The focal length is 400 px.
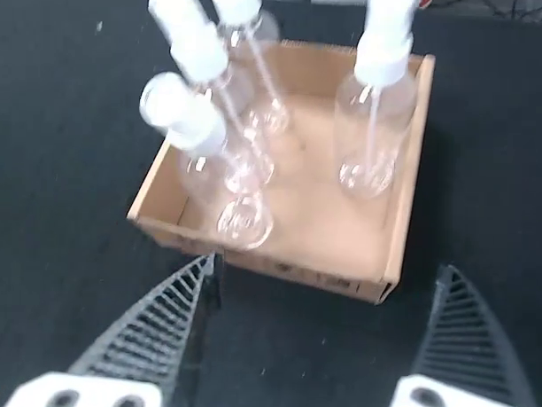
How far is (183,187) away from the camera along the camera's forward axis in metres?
0.292

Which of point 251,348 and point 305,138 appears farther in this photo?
point 305,138

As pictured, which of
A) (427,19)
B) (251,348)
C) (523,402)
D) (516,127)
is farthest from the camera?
(427,19)

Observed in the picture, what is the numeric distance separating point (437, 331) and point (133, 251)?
0.228 m

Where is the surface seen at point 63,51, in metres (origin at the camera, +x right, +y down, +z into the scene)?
(-0.196, -0.143, 0.376)

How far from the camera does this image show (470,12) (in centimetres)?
32.1

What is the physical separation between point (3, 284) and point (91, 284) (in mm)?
69

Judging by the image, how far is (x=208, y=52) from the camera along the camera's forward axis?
18.8 cm

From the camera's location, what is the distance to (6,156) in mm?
335

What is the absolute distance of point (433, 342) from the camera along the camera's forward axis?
0.094 metres

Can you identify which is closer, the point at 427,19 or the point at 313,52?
the point at 313,52

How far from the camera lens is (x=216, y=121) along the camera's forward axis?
179 millimetres

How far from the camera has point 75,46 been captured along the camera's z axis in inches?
14.78

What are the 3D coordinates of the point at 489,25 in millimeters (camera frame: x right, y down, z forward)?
(168, -137, 313)

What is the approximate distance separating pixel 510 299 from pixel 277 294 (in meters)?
0.135

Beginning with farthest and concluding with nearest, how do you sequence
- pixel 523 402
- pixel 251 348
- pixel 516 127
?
pixel 516 127 > pixel 251 348 > pixel 523 402

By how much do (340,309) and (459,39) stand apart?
8.88 inches

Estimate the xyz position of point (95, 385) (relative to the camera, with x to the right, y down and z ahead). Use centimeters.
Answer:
(-3.2, 3.3, 7.3)

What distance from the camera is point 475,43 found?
30.9 centimetres

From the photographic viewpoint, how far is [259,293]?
10.12 inches

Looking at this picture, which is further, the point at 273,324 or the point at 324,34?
the point at 324,34

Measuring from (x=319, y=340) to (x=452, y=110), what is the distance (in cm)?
18.5

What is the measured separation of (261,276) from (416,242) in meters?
0.101
